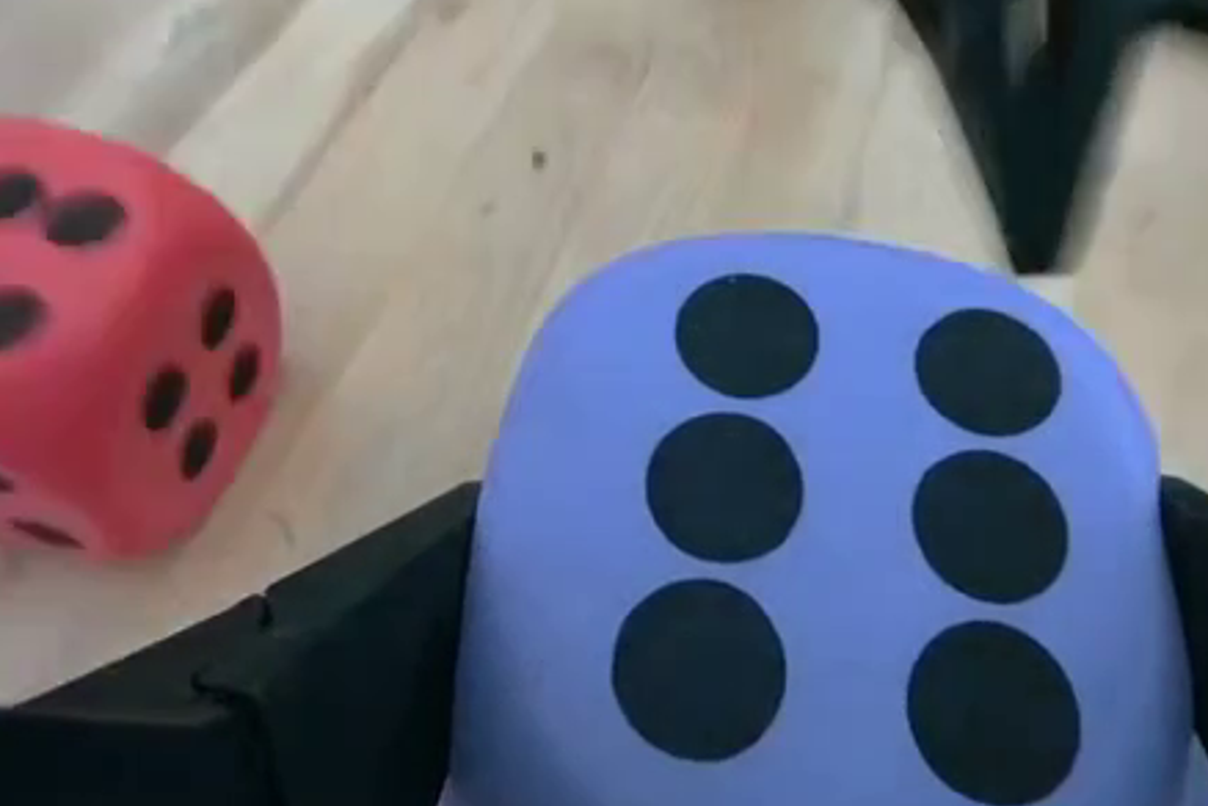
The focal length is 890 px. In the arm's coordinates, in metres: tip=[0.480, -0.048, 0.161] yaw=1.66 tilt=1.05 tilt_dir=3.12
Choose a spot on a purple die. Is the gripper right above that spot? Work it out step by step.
Purple die: pixel (826, 652)
Where the gripper would land: (812, 521)
Offset right in the image ≈ -0.005 m
Offset up in the image ≈ -0.023 m
Image right, in the arm's axes = (cos(yaw), sin(yaw)) = (cos(1.66), sin(1.66)) = (-0.089, 0.996)
Image up, in the arm's axes = (-sin(yaw), cos(yaw)) = (-0.996, -0.089)
Move = offset right × image right + offset up × image up = -0.005 × (-0.089, 0.996) + (-0.023) × (-0.996, -0.089) = (0.023, -0.003) m
Target = tip + move = (0.480, -0.048) + (0.023, -0.003) = (0.503, -0.051) m
Length of the move = √(0.023² + (-0.003)²) = 0.023 m
Lined up (within 0.02 m)? 0.023 ≥ 0.02, so no
